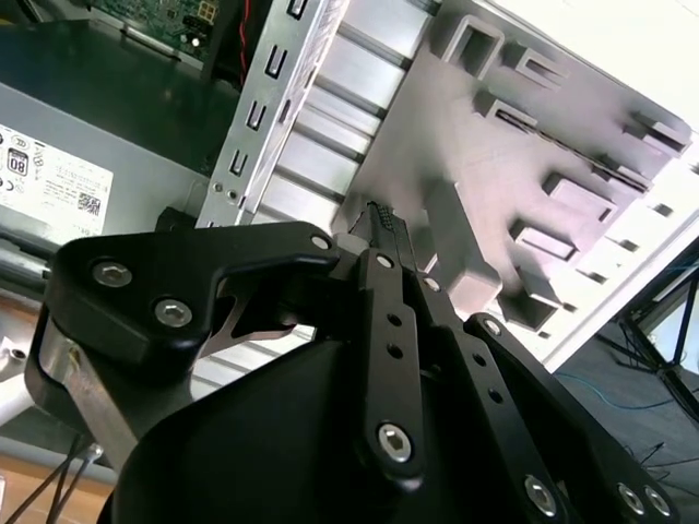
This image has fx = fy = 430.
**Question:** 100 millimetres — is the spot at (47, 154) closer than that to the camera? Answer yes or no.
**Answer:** No.

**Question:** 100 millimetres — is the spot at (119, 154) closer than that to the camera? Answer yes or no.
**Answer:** No.

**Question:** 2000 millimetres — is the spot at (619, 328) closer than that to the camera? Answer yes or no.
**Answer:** Yes.

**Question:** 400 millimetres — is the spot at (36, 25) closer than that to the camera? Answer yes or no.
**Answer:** Yes.

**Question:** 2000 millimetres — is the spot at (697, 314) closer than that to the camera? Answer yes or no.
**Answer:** Yes.

